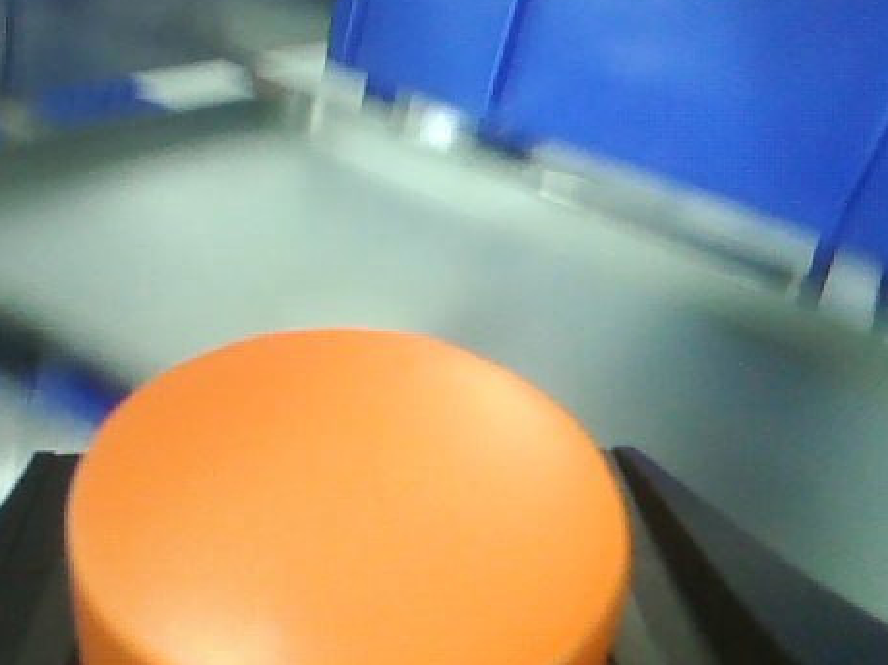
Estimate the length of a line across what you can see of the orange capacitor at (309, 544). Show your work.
True size ≈ 4.4 cm
Endpoints: (68, 544), (627, 544)
Size in pixels = 627 − 68 = 559 px
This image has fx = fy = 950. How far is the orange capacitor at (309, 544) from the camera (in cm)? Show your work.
Distance from the camera = focal length × true size ÷ size in pixels = 950 × 4.4 ÷ 559 = 7.5 cm
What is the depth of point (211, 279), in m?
0.34
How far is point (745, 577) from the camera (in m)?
0.08
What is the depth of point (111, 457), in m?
0.08
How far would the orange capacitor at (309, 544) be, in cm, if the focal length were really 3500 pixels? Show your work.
Distance from the camera = focal length × true size ÷ size in pixels = 3500 × 4.4 ÷ 559 = 27.5 cm
